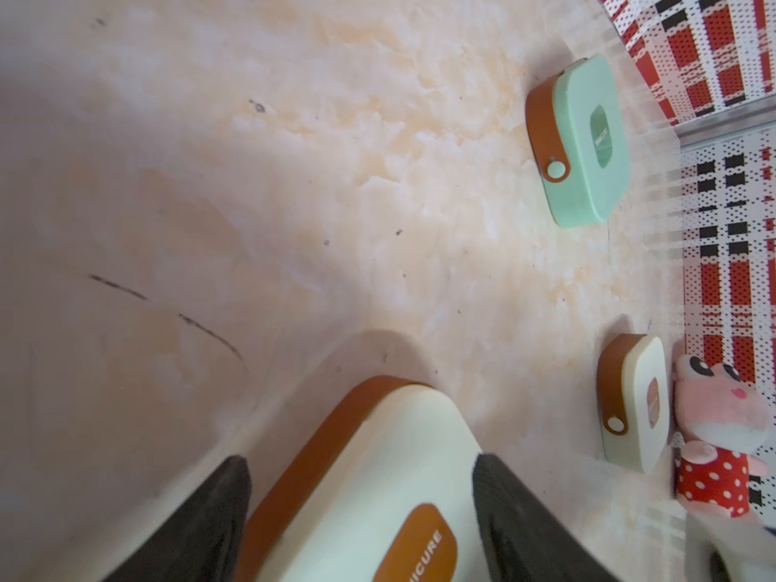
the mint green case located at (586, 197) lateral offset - Right: 15.9 cm
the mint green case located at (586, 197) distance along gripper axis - 17.0 cm
